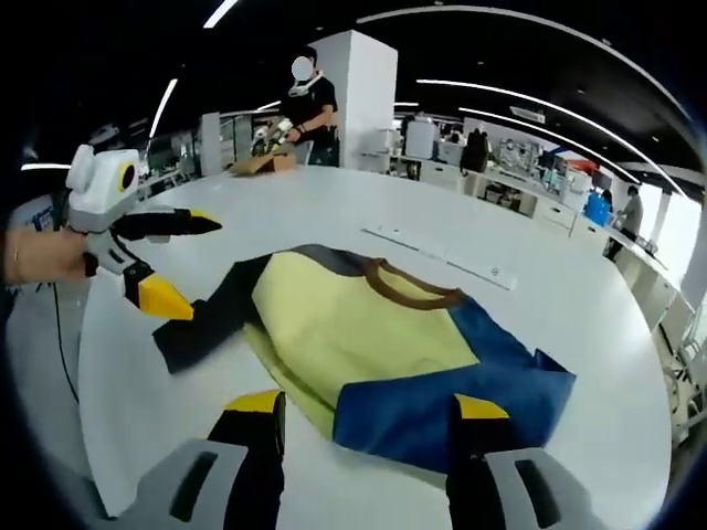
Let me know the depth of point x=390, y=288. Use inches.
about 11 inches
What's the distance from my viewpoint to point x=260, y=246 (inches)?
about 15 inches
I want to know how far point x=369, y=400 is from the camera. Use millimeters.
about 145 millimeters
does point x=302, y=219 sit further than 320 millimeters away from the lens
yes
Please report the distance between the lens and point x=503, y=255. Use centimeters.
about 40 centimeters
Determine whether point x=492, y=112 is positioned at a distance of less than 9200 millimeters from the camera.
yes
